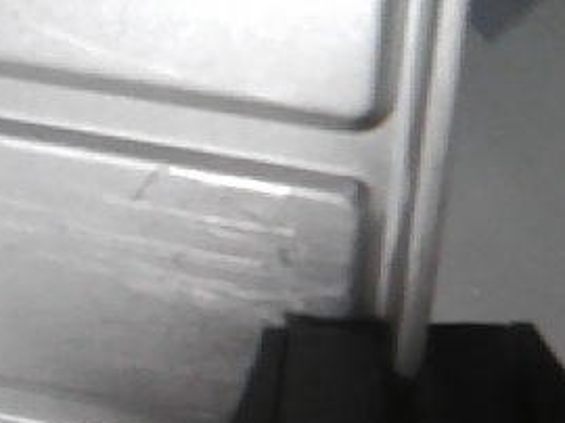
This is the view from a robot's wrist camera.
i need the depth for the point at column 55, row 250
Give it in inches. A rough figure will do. It's about 5 inches away.
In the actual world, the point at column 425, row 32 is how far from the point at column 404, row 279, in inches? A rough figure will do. About 1 inch, straight-line.
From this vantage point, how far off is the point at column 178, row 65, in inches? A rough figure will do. Roughly 5 inches.
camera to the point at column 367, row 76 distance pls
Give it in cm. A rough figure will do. 11 centimetres or so.
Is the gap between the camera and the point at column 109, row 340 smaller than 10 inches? Yes.
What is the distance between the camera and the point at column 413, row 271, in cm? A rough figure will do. Around 11 centimetres.
